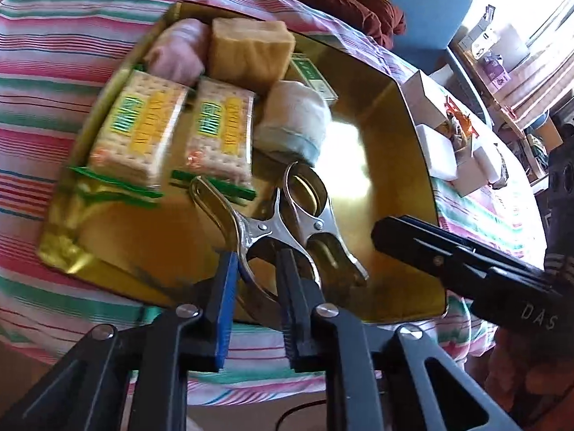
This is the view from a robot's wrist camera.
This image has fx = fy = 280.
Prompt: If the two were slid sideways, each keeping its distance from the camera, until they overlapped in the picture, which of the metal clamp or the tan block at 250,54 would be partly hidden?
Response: the tan block

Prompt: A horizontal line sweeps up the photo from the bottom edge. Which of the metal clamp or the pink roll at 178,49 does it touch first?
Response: the metal clamp

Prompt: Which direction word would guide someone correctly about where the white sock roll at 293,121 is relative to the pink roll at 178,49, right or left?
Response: right

